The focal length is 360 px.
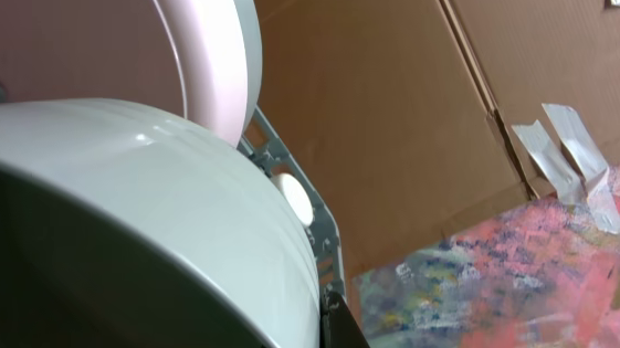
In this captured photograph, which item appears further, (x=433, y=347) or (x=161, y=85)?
(x=433, y=347)

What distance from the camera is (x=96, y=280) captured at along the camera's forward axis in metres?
0.121

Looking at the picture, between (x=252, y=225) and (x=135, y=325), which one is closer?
(x=252, y=225)

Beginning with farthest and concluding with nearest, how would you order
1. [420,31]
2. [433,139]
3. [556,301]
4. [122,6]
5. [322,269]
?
1. [556,301]
2. [433,139]
3. [420,31]
4. [322,269]
5. [122,6]

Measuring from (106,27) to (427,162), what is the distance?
0.714 m

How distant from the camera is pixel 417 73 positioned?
2.351ft

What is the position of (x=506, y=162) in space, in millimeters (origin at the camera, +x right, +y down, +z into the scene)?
(416, -23, 748)

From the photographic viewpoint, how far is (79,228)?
111 mm

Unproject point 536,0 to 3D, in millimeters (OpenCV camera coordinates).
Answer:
(425, -325, 662)

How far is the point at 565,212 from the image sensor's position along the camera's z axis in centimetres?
77.4

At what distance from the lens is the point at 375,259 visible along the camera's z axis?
84.5 centimetres

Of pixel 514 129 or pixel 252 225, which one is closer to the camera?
pixel 252 225

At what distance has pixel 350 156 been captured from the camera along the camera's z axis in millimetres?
779

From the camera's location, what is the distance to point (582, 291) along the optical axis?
0.823 m

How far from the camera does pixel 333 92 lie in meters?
0.745

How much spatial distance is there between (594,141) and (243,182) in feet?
2.859

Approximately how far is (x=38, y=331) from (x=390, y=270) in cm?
81.6

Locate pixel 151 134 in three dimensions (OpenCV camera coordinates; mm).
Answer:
(-34, -9, 78)

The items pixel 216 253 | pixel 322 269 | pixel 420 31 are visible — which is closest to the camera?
pixel 216 253

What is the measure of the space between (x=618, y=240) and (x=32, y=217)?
1033 mm

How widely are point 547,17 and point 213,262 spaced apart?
2.712 feet

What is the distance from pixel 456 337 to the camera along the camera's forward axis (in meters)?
0.892

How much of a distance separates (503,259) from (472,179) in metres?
0.220
